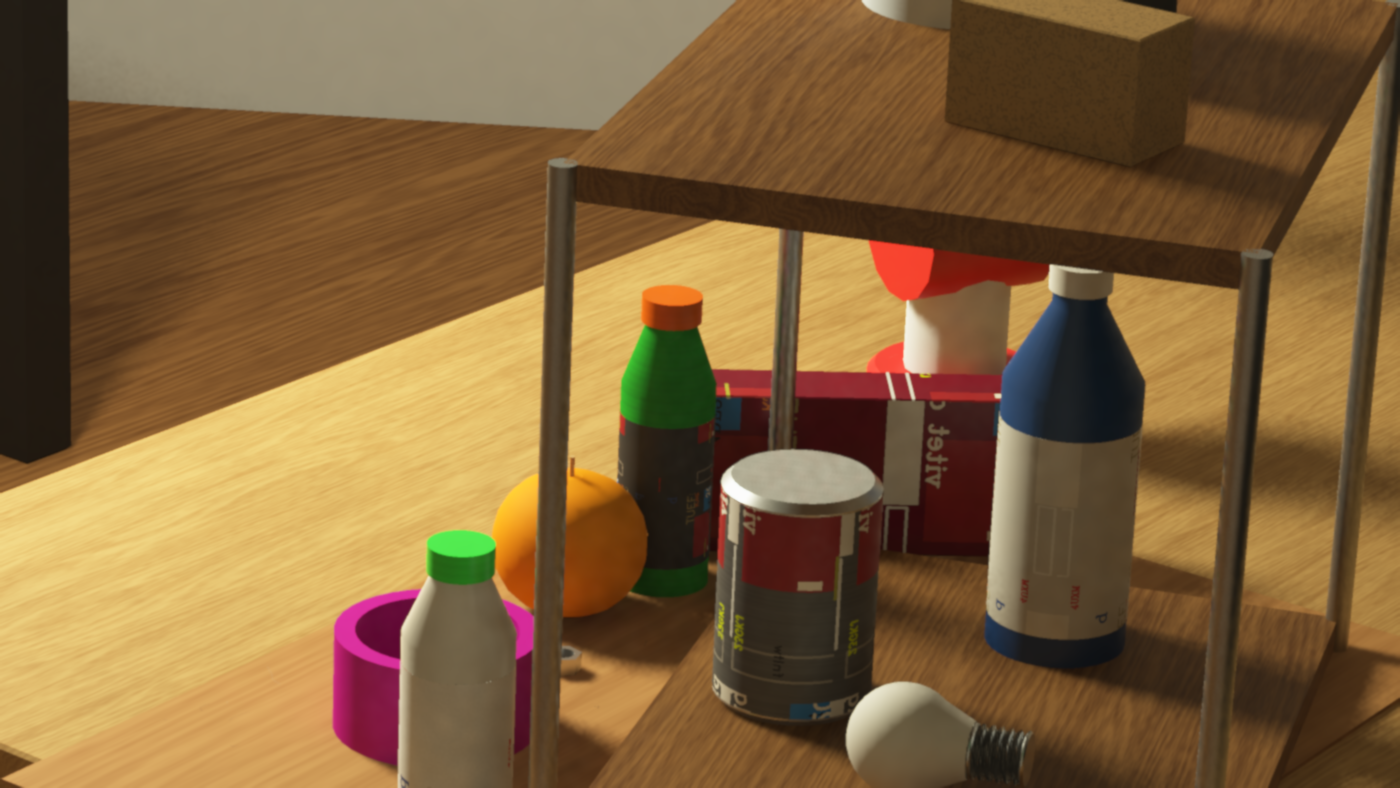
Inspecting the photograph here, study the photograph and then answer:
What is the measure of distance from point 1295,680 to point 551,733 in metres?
0.414

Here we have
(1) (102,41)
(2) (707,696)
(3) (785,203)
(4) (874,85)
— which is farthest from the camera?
(1) (102,41)

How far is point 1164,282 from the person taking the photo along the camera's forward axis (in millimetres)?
2785

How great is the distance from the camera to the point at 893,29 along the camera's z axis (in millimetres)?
2090

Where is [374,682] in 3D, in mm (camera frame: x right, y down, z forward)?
(-147, 130, 2104)

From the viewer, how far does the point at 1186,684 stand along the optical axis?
2194 mm

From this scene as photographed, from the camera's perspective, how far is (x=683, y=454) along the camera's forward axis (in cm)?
227.9

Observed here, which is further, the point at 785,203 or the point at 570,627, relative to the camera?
the point at 570,627

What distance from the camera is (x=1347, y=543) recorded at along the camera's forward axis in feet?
7.399

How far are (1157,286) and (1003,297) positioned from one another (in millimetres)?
294

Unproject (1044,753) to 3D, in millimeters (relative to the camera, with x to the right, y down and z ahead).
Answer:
(157, 164, 2116)

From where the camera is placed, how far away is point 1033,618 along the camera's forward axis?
7.216 ft

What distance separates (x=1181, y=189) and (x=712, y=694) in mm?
398

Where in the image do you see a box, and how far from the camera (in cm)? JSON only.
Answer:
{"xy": [1072, 75], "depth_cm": 191.9}

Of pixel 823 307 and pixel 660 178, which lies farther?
pixel 823 307

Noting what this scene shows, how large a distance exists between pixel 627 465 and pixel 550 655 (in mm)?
337

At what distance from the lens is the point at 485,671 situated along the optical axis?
2.003 metres

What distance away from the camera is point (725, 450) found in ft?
7.683
